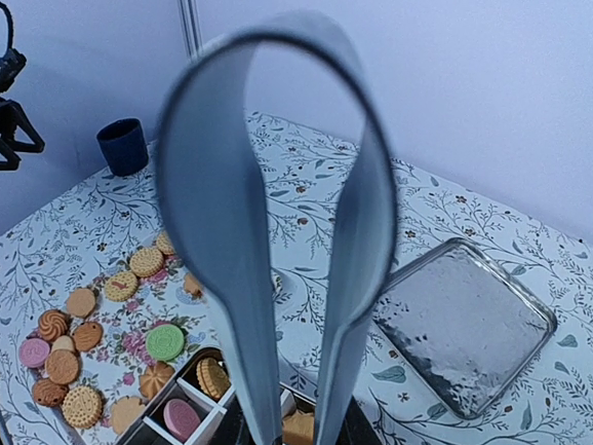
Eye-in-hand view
closest between point (511, 438) and point (468, 43) = point (511, 438)
closest to lens, point (519, 444) or point (347, 97) = point (519, 444)
front-most of point (285, 364), point (301, 152) = point (285, 364)
distance from point (209, 356) to point (511, 438) = 0.30 metres
camera range to point (209, 356) = 0.29 metres
measured distance point (347, 97) to point (519, 444) = 0.59 metres
